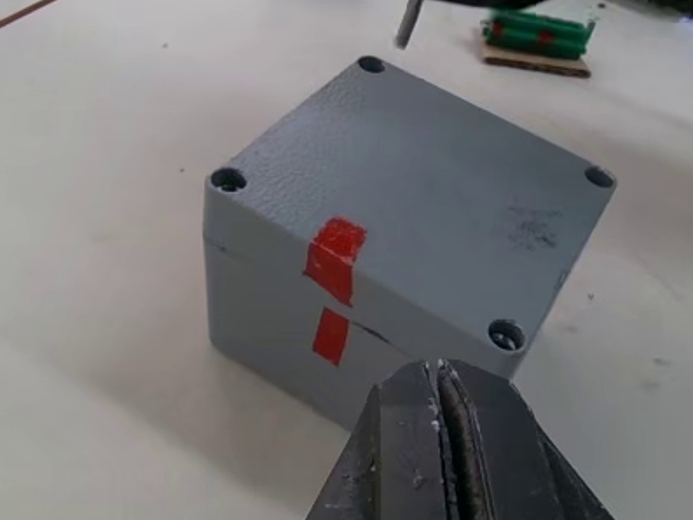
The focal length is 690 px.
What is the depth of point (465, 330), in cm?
13.8
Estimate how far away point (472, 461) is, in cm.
7.0
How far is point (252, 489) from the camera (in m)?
0.168
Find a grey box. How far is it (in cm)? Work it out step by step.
Position in the image: (470, 215)
Edges: (225, 164), (536, 331)
Span in the image = √((536 - 225)² + (331 - 164)²) = 353 px
Real span ≈ 7.8 cm
Distance = focal length · real span / span in the image = 690 · 7.8 / 353 = 15.2 cm
